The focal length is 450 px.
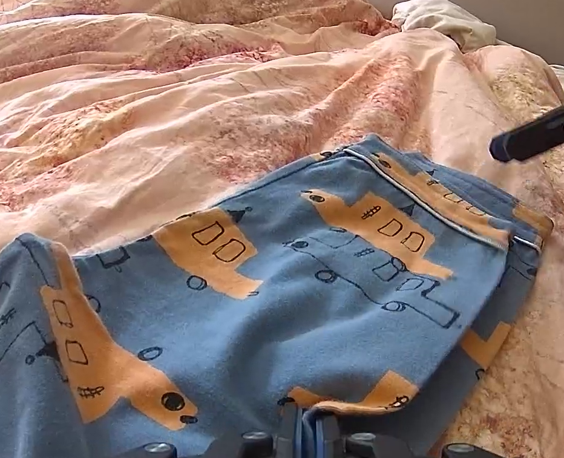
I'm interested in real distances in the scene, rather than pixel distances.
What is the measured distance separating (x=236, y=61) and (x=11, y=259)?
0.427 meters

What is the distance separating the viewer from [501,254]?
0.240 metres

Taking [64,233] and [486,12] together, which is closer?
[64,233]

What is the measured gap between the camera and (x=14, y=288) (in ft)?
0.480

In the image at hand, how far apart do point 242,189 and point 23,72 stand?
374 millimetres

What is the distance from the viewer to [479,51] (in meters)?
0.740

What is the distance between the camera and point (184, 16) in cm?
68.4

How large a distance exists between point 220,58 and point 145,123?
23.0cm

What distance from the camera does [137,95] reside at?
0.390m

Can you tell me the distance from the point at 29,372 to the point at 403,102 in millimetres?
371

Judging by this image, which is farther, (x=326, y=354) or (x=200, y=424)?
(x=326, y=354)

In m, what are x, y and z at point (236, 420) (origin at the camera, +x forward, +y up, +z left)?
(0.141, -0.064, 0.016)

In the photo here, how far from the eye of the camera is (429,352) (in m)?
0.170

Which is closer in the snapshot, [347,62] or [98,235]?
[98,235]

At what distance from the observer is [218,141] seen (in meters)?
0.311

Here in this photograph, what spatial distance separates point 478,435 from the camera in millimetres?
167

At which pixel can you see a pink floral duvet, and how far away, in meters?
(121, 89), 0.401 meters

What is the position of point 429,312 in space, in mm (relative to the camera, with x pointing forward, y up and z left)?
(190, -36, -65)
